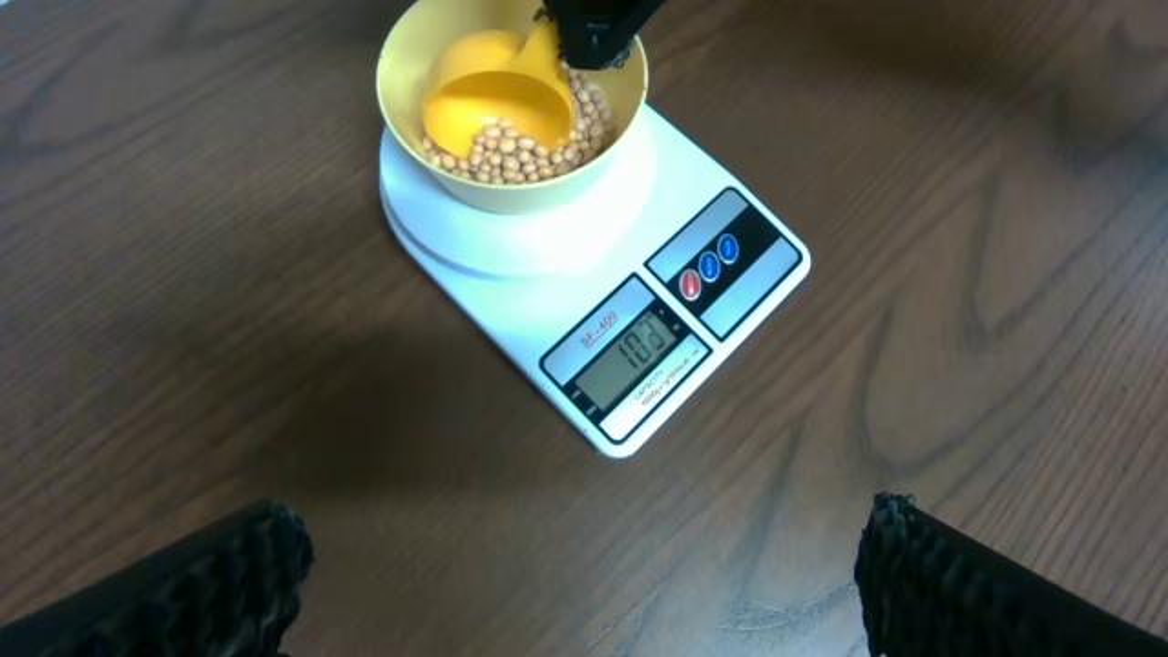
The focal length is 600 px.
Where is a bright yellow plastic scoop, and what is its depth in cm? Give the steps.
Pixel: (497, 73)
Endpoints: (424, 105), (566, 80)
Size in pixels = √((566 − 424)² + (105 − 80)²) = 144 px
Physical size ≈ 6.2 cm
Depth = focal length × physical size ÷ size in pixels = 600 × 6.2 ÷ 144 = 25.8 cm
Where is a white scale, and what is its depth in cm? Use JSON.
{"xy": [617, 289], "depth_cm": 29.3}
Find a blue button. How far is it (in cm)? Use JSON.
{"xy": [727, 245], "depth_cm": 30.4}
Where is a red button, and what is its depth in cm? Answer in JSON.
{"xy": [690, 281], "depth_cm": 29.8}
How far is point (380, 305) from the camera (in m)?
0.310
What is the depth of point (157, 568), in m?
0.066
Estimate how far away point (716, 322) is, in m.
0.294
